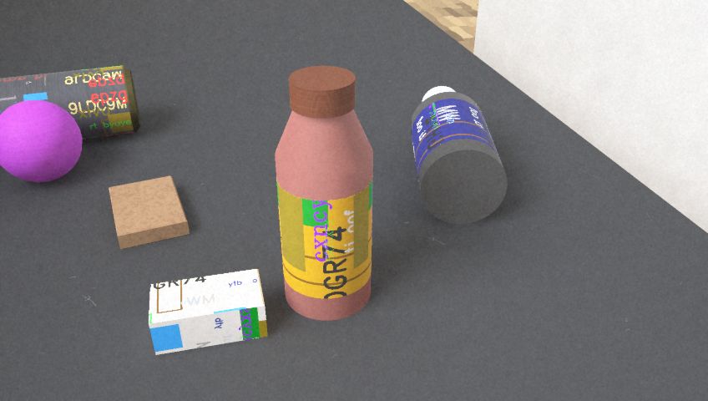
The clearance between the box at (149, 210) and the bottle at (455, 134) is 145 mm.
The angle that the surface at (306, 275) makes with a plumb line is 0°.
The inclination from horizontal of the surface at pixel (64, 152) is 88°.
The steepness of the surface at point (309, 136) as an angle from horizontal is 67°.
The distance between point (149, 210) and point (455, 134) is 198 mm.
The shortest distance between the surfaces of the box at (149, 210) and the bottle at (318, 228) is 79 mm.
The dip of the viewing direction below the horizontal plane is 32°.
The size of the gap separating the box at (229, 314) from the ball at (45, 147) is 158 mm.
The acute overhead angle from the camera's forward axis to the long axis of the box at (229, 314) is 76°.
